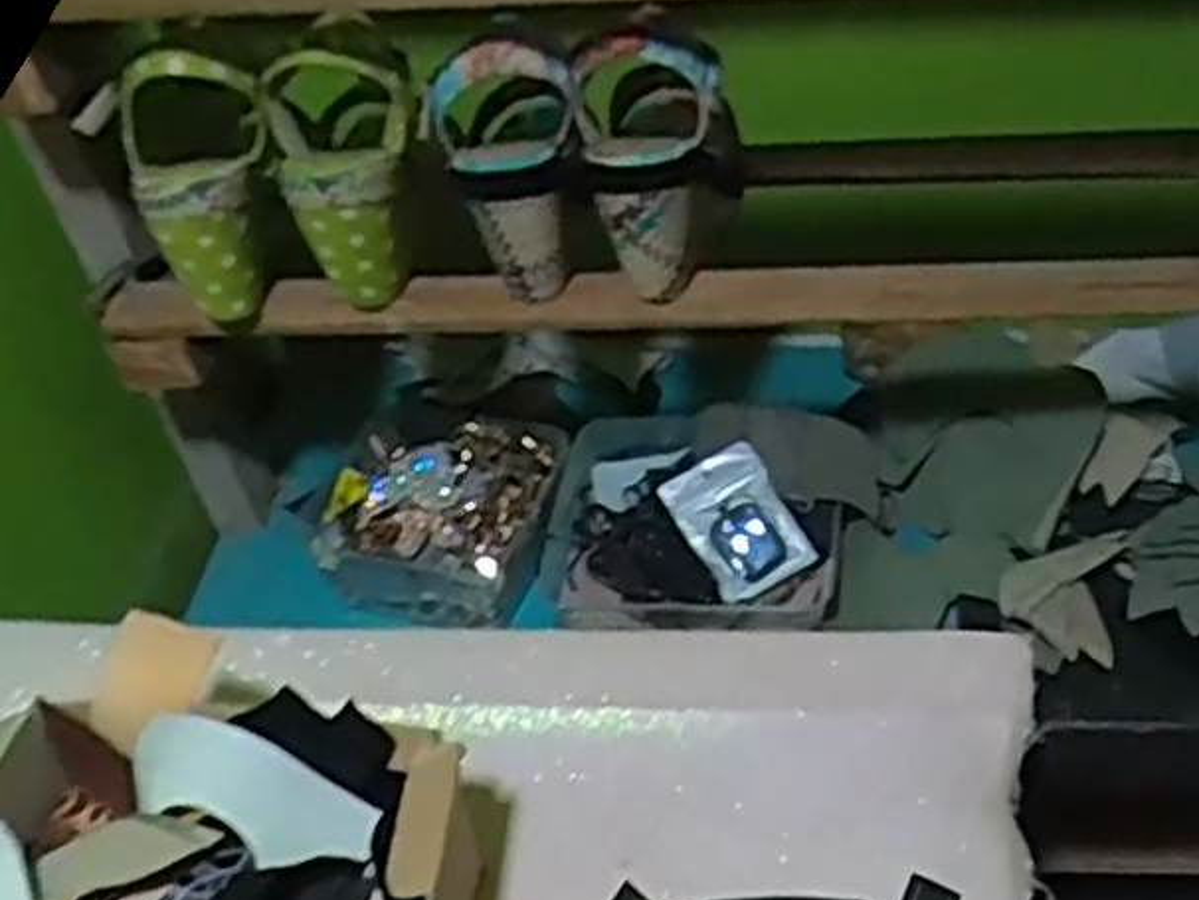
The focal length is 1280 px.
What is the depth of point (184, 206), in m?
0.675
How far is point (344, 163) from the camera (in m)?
0.685
